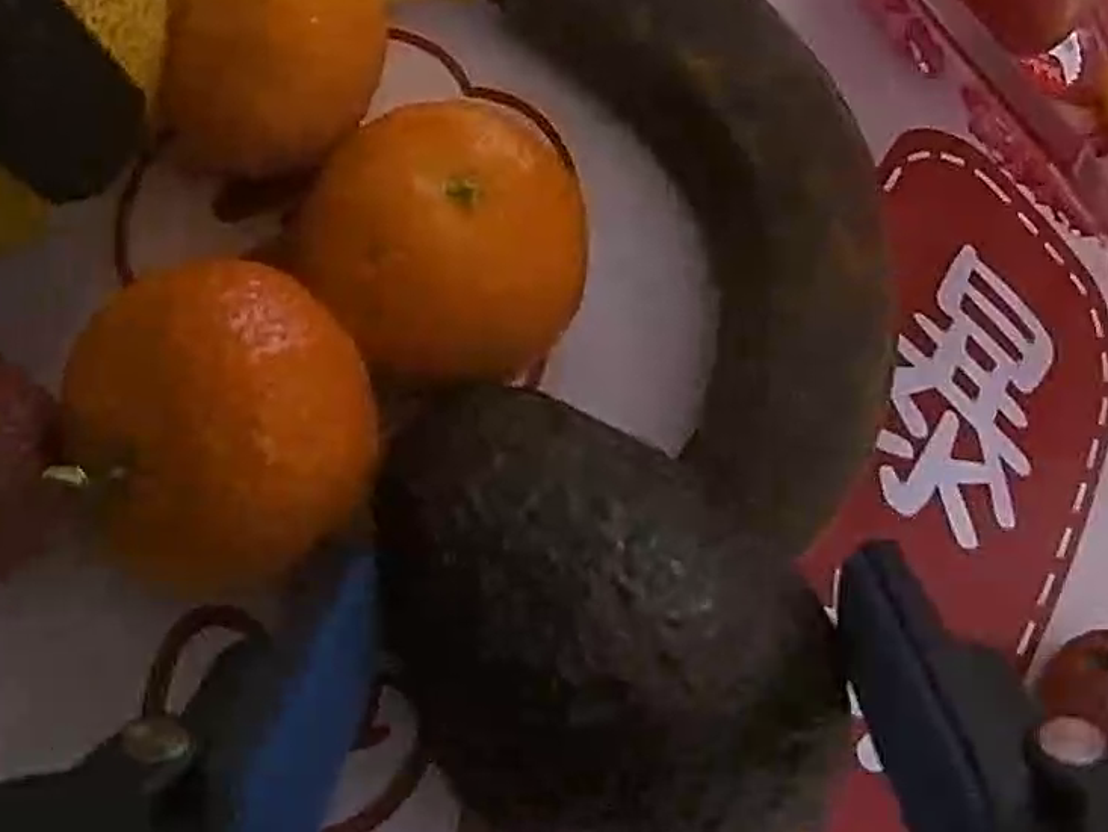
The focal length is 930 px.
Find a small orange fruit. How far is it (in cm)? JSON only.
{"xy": [437, 233], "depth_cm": 12.4}
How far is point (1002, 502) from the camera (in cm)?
19.2
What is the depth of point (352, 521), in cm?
11.5
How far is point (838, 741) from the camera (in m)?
0.104
